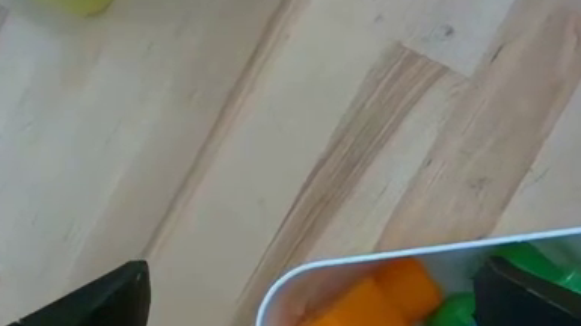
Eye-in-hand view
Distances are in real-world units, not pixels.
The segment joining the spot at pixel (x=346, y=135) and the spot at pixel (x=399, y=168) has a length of 0.030 m.
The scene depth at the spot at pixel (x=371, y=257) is 0.161 m.
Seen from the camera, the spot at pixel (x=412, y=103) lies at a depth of 0.240 m.
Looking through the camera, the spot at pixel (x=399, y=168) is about 0.238 m away.
